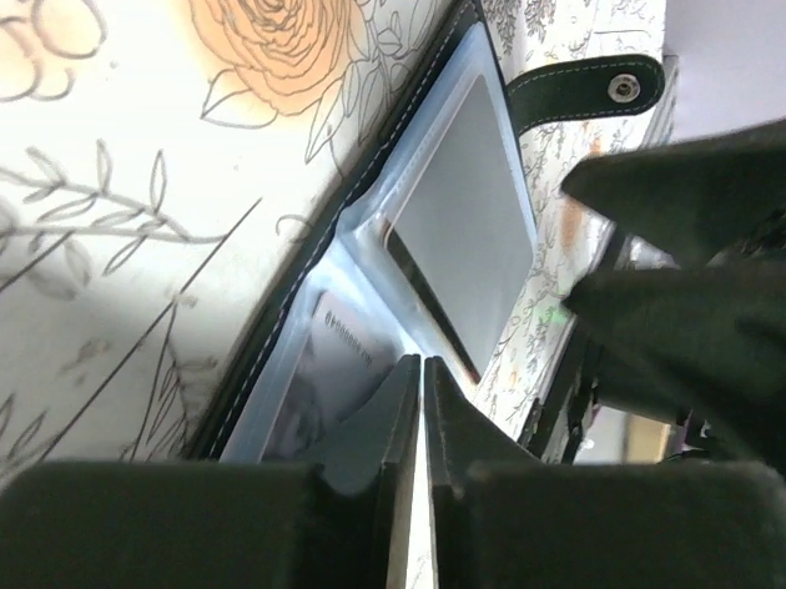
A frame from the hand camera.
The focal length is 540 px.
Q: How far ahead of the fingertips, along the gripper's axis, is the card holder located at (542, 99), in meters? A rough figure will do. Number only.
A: 0.08
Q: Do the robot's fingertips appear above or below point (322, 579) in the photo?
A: above
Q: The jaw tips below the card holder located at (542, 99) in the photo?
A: yes
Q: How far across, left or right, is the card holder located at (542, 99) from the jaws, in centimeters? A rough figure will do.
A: right 4
